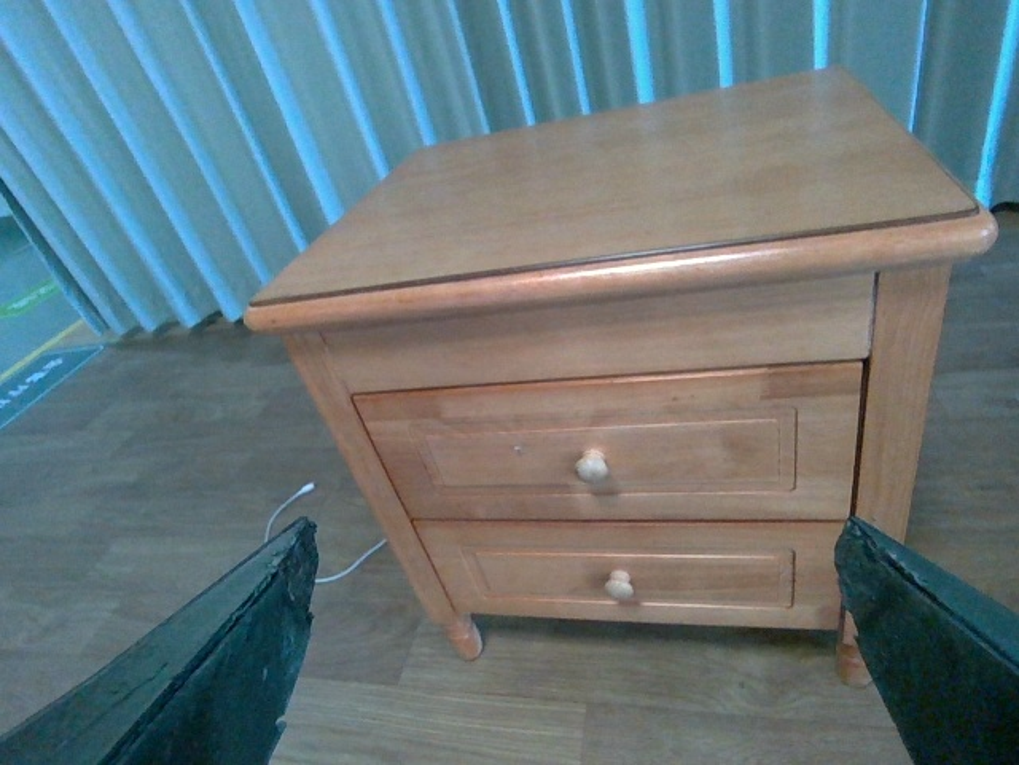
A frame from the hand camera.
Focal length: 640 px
Give me a length estimate for the drawer at (741, 445).
A: 17.3 cm
B: 36.8 cm
B: 36.8 cm
How much distance separates the camera from the drawer at (741, 445)?
A: 45.7 cm
B: 28.2 cm
C: 74.2 cm
D: 17.4 cm
A: 45.7 cm
